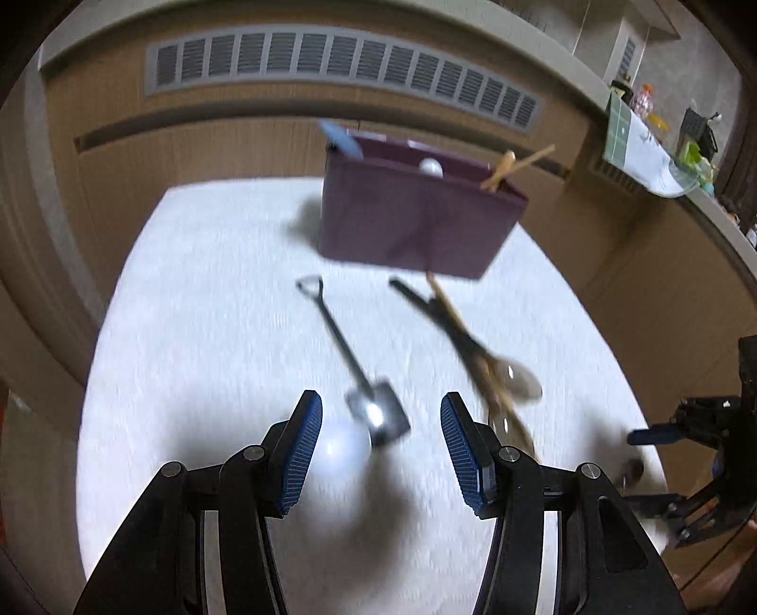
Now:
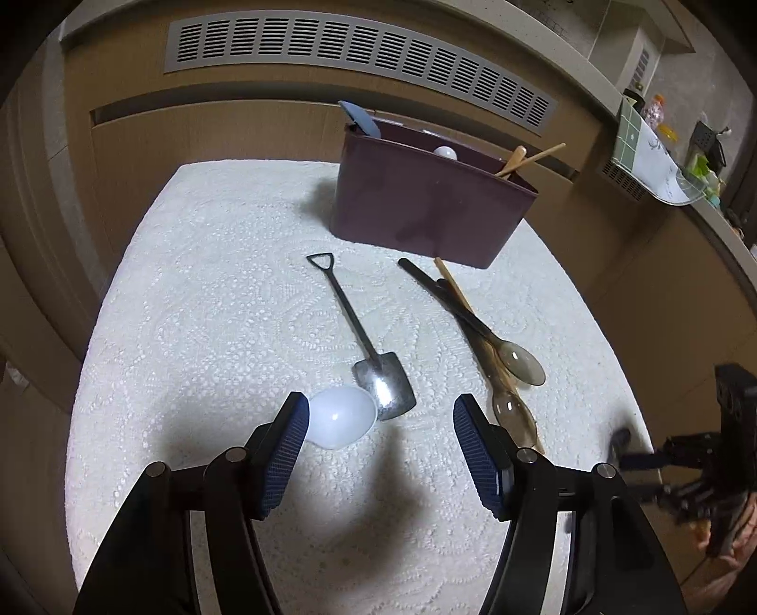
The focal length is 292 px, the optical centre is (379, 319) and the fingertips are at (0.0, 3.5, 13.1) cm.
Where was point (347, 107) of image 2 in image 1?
[328, 127]
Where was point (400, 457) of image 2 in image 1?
[396, 480]
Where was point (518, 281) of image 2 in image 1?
[513, 291]
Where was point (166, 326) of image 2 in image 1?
[161, 362]
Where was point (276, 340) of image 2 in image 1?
[268, 372]
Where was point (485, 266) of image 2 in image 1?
[478, 278]
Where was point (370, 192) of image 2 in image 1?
[356, 214]
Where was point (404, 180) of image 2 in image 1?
[390, 200]
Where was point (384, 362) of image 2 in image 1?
[376, 388]
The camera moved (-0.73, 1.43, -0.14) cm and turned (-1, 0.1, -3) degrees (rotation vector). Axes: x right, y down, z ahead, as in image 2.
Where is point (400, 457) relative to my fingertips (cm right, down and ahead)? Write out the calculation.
Same point in image 1: (396, 480)
Lens distortion: too large to triangulate
Depth by eye ~ 15.4 cm
Right of the camera ~ 1.2 cm
Down from the camera ~ 7.9 cm
From the fingertips = (right, down, depth) - fingertips = (1.2, 7.9, 15.4) - (0.0, 3.5, 13.1) = (1.2, 4.4, 2.3) cm
Between the fingers? no
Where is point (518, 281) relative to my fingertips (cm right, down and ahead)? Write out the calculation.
Same point in image 1: (513, 291)
Lens distortion: too large to triangulate
Depth by eye ~ 30.6 cm
Right of the camera ~ 16.0 cm
Down from the camera ~ -4.4 cm
From the fingertips = (right, down, depth) - fingertips = (16.0, -4.4, 30.6) - (0.0, 3.5, 13.1) = (16.0, -7.9, 17.5) cm
Between the fingers? no
